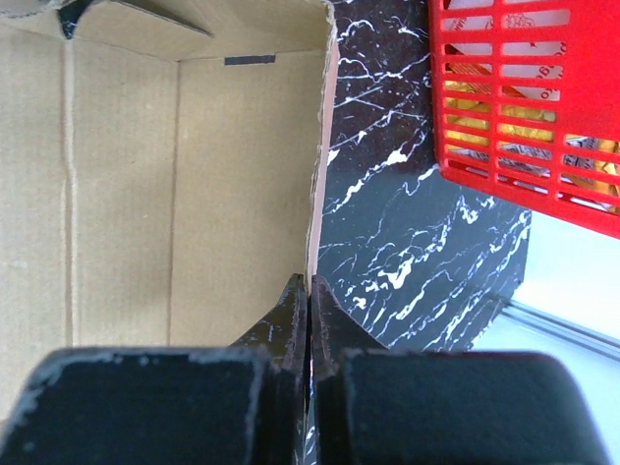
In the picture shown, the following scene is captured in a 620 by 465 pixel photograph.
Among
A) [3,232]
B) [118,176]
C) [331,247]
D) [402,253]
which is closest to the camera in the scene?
[3,232]

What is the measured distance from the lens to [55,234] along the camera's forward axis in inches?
6.80

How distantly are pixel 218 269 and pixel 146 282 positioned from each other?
4.2 centimetres

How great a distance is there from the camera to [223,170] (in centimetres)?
19.1

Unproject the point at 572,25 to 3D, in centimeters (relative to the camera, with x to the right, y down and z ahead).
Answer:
(16.1, -12.7, 23.3)

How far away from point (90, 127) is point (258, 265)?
0.099m

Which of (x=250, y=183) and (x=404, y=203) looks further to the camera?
(x=404, y=203)

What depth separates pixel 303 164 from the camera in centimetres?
16.6

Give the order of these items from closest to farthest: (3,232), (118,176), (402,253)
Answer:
(3,232) < (118,176) < (402,253)

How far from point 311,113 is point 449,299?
1.329 ft

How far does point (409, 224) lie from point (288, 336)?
31.5 cm

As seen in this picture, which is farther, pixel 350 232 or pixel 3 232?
pixel 350 232

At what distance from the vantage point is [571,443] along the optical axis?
1.14 inches

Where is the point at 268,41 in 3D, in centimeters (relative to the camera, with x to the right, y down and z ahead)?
(-1.7, -7.8, 15.8)

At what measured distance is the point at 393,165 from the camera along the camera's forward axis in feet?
1.111

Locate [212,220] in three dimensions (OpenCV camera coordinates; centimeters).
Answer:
(-4.9, -0.6, 19.7)

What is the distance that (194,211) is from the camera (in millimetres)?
202

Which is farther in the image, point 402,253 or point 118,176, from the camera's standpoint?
point 402,253

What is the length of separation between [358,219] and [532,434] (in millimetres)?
298

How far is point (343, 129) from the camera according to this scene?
28.5 centimetres

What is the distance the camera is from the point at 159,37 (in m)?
0.170

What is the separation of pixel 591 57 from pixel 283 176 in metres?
0.211

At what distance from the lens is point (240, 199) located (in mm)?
187
